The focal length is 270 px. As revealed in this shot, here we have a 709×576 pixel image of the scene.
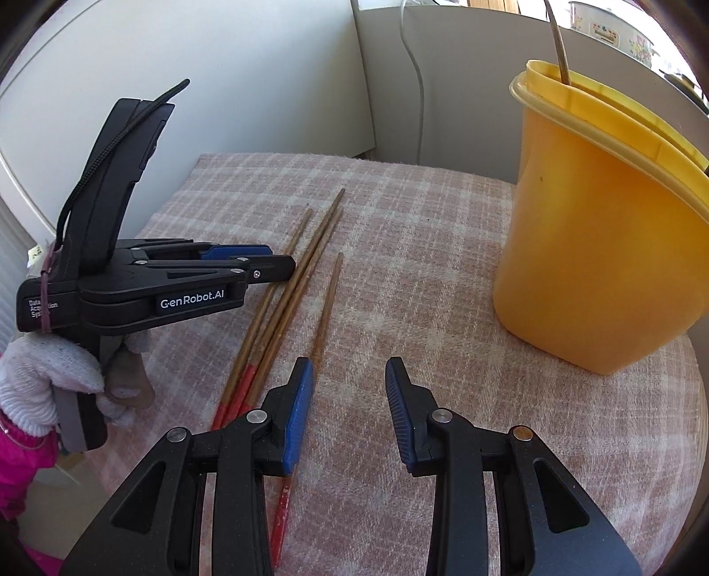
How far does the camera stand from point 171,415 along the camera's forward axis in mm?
150

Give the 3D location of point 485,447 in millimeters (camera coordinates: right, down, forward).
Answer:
(41, 47, 66)

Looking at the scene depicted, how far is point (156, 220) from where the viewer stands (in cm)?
28.9

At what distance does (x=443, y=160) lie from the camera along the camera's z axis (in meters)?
0.392

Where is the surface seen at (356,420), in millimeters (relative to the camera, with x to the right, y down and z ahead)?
(3, 69, 138)

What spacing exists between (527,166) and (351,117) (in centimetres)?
48.3

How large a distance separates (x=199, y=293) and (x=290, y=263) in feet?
0.259

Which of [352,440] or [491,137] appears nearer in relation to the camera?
[352,440]

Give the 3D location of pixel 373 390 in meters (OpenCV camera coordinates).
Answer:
(0.013, 0.054, 0.146)

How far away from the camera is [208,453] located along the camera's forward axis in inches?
2.49

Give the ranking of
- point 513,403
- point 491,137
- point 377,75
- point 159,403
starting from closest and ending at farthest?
1. point 513,403
2. point 159,403
3. point 491,137
4. point 377,75

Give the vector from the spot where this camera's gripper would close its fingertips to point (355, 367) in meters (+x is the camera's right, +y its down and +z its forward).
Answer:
(0.002, 0.006, 0.026)

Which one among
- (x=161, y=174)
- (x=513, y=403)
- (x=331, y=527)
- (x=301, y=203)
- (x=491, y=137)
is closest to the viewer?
(x=331, y=527)

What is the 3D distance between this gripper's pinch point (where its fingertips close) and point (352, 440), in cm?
4.2

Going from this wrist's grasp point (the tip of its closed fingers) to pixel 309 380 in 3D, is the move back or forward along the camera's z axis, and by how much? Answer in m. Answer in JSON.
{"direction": "back", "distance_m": 0.020}

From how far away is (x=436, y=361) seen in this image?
0.149 m

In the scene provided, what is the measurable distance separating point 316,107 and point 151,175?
0.303 metres

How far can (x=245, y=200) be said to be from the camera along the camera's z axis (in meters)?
0.263

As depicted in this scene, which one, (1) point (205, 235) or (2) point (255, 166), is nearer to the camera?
(1) point (205, 235)

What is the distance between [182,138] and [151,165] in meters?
0.064

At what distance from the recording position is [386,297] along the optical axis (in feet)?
0.579

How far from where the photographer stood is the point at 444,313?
164 mm

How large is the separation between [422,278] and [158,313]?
158mm

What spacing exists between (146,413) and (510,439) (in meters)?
0.228

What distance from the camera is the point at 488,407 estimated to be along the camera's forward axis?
128 mm

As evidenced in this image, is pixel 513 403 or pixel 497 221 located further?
pixel 497 221

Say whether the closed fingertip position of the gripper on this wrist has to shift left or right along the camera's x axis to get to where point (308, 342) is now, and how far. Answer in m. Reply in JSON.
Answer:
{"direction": "left", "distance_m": 0.027}
